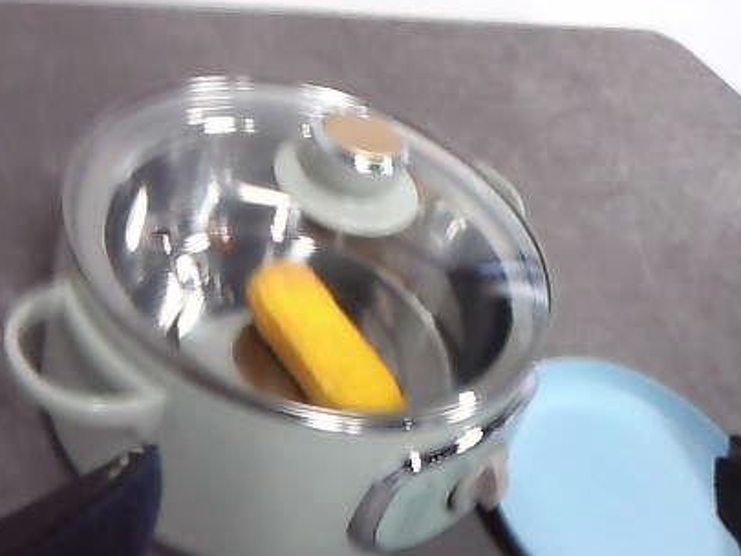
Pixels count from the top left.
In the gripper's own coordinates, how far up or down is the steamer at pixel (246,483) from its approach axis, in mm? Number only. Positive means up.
-122
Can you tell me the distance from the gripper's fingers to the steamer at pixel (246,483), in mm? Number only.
236
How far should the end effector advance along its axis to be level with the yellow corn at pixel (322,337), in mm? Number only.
291
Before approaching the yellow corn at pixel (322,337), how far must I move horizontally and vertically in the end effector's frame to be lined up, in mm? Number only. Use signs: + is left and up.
(64, -102)
